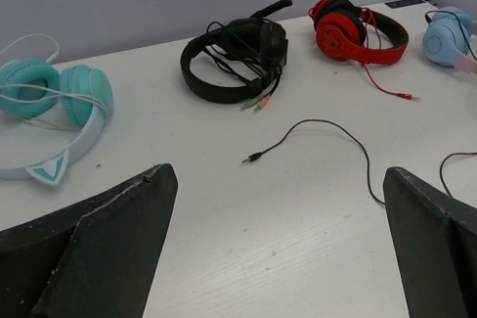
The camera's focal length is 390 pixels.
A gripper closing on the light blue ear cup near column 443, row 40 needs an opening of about seven centimetres.
